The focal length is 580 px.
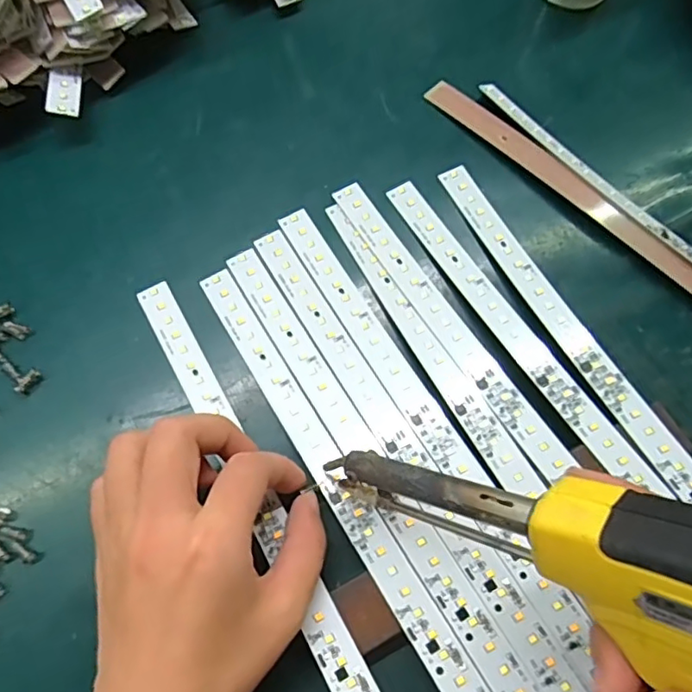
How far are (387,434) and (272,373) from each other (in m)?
0.07

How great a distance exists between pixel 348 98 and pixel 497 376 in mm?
203

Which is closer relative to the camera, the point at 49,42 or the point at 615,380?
the point at 615,380

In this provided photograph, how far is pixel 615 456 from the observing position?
27.4 cm

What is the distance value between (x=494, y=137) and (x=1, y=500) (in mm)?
339

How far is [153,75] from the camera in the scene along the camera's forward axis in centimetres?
37.2

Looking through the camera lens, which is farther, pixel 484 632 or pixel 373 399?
pixel 373 399

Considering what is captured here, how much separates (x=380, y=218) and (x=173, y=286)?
0.407 feet

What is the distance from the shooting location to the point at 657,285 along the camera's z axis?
328mm

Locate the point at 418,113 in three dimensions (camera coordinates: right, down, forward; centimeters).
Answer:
(4.5, -14.5, 37.1)

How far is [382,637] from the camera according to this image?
0.800ft

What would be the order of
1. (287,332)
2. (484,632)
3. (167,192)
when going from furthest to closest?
(167,192), (287,332), (484,632)

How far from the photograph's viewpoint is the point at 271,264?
329 mm

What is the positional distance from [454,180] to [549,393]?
0.14 meters

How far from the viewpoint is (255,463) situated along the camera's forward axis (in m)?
0.24

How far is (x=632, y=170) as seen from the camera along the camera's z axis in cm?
36.4

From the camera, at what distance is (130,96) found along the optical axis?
366 millimetres

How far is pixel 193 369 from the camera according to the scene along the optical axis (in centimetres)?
30.4

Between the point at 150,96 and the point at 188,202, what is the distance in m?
0.08

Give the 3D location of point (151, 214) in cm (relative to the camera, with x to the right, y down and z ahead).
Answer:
(-11.3, -7.6, 33.9)

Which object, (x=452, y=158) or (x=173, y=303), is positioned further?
(x=452, y=158)

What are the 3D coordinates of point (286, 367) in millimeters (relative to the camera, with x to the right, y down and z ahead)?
(-32, 11, 303)

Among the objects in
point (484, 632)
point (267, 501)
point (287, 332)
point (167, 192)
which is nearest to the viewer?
point (484, 632)
